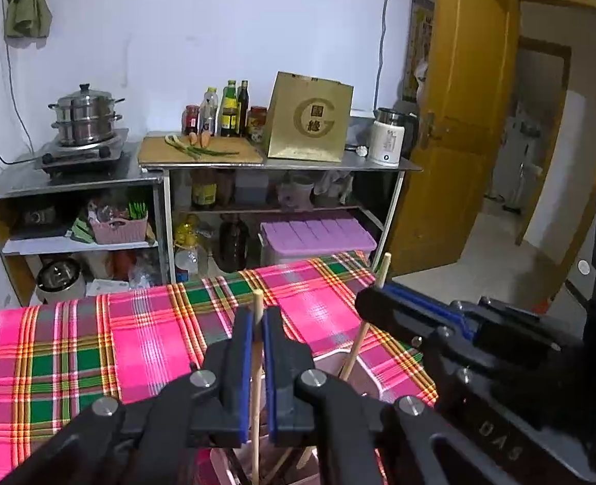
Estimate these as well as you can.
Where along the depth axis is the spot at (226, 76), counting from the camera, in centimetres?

127.3 centimetres

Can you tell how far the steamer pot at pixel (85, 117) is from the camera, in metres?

0.866 metres

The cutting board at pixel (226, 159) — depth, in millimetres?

1046 millimetres

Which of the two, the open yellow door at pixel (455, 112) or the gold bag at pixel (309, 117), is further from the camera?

the open yellow door

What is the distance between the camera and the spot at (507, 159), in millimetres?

3088 millimetres

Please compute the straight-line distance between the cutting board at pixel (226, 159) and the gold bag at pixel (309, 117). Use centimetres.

33.1 centimetres

